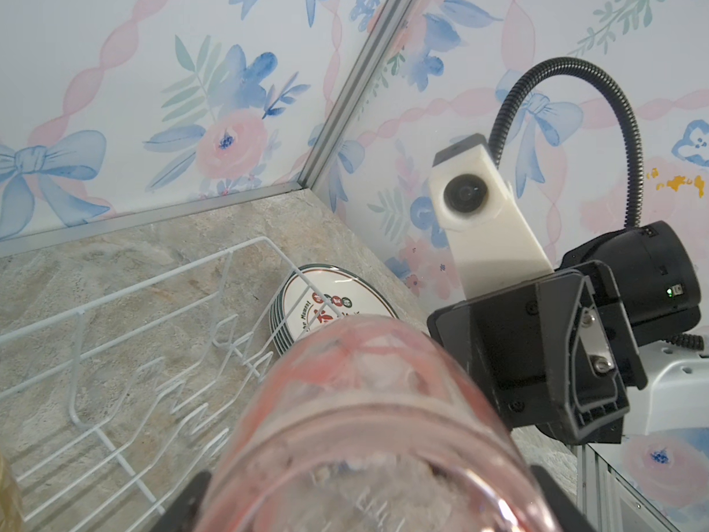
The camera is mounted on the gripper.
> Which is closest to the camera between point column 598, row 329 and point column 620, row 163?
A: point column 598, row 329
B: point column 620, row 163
A
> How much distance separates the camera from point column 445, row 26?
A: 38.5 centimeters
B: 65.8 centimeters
B
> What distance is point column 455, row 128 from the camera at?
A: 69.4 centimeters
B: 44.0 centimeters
A
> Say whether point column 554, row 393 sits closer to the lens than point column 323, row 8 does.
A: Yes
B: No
A
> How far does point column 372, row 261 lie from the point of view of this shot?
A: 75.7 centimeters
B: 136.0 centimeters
A
